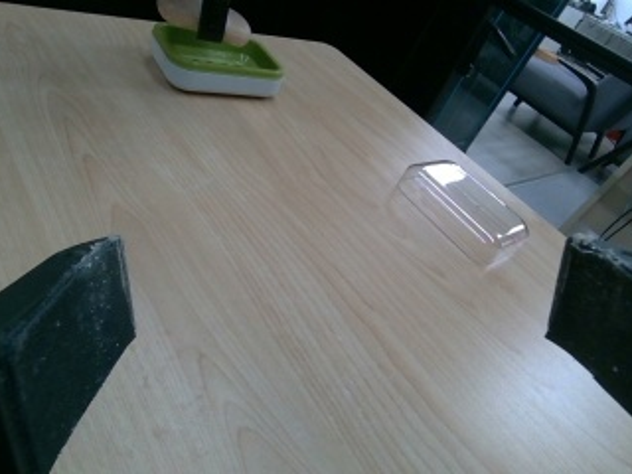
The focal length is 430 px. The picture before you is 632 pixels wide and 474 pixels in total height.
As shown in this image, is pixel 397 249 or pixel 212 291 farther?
pixel 397 249

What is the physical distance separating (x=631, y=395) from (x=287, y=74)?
57.5cm

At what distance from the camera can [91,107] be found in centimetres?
37.2

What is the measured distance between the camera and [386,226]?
395mm

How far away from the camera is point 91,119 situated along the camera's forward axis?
14.17 inches

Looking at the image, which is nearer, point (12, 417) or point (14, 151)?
point (12, 417)

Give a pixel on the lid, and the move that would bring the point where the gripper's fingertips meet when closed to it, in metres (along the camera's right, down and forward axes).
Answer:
[461,212], offset (0.135, -0.031, 0.315)

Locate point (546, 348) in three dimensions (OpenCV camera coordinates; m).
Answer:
(0.187, 0.091, 0.347)

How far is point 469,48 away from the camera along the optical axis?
1408mm

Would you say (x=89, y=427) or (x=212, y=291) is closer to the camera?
(x=89, y=427)

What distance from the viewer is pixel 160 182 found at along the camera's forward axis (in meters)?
0.33

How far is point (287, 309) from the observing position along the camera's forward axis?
28.3cm

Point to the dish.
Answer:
(216,60)

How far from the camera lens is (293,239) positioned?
1.104 feet

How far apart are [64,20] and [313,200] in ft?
1.15

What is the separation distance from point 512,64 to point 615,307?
1739mm

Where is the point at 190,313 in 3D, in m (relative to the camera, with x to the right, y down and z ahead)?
(-0.075, 0.045, 0.256)

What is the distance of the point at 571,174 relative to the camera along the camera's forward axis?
2814 millimetres

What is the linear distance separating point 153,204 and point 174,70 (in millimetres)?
184
